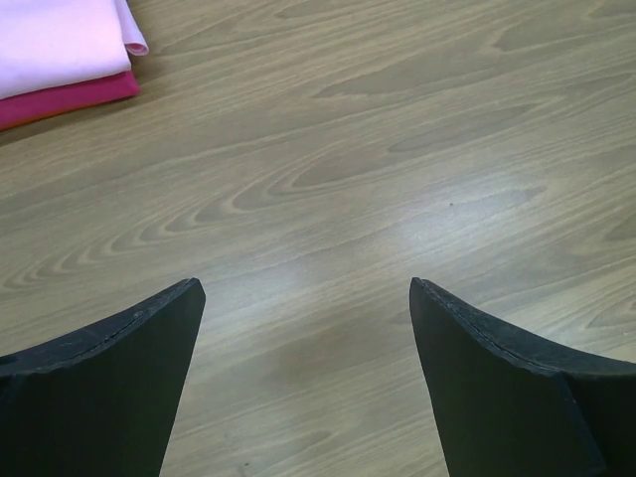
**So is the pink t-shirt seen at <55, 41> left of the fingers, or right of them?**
left

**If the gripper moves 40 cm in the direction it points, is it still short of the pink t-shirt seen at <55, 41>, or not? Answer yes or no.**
no

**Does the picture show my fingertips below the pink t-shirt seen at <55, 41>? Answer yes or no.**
yes

